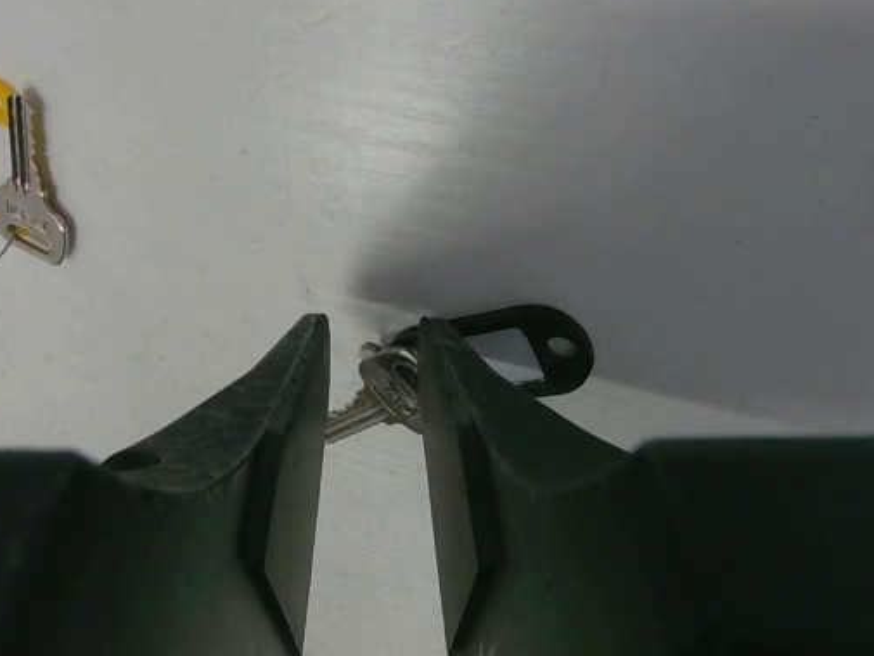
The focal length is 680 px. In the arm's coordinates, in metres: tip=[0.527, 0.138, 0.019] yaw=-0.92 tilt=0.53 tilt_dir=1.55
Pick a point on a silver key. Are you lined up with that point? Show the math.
Silver key: pixel (26, 218)
Spot straight below the gripper: (387, 303)
Gap right in the image ≈ -0.112 m
Gap up in the image ≈ -0.003 m
Image right, in the arm's axes = (cos(yaw), sin(yaw)) = (cos(-0.92), sin(-0.92)) = (0.606, -0.796)
Image up, in the arm's axes = (-sin(yaw), cos(yaw)) = (0.796, 0.606)
Move = gap right × image right + gap up × image up = -0.112 × (0.606, -0.796) + (-0.003) × (0.796, 0.606) = (-0.070, 0.087) m
Target = tip + move = (0.527, 0.138) + (-0.070, 0.087) = (0.457, 0.225) m
Length of the move = √((-0.070)² + 0.087²) = 0.112 m
Lined up (within 0.02 m)? 0.112 ≥ 0.02, so no
